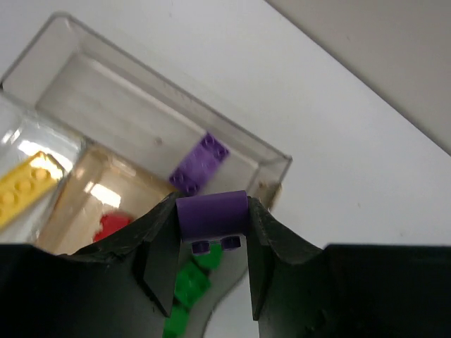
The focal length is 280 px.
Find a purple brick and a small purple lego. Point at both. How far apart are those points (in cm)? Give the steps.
Purple brick: pixel (199, 163), depth ≈ 25.6 cm
Small purple lego: pixel (211, 213), depth ≈ 12.5 cm
Offset in the image plane ≈ 3.2 cm
Depth offset = 25.6 − 12.5 = 13.1 cm
Distance = √(offset in the image plane² + depth offset²) = √(3.2² + 13.1²) = 13.5 cm
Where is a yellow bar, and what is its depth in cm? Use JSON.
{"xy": [25, 186], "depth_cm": 23.5}
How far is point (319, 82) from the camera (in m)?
0.345
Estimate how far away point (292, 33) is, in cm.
33.9
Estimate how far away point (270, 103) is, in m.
0.324
